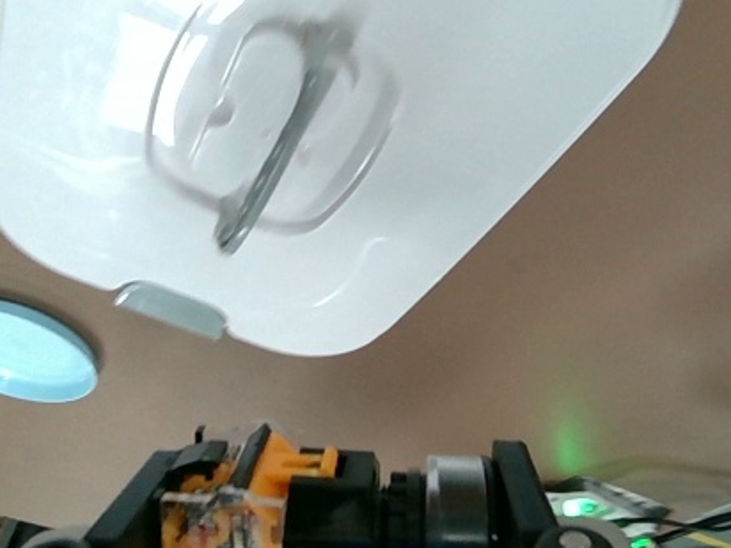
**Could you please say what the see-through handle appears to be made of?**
Clear plastic

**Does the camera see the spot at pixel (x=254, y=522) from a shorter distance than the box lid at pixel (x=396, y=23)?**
yes

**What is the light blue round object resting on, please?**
On the brown surface

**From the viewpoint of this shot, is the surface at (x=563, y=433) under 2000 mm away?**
yes

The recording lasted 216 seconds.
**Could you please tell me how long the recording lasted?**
The recording lasted 216 seconds.

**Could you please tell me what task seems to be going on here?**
A gripper seems to be approaching a white lid-like object, perhaps to handle it.

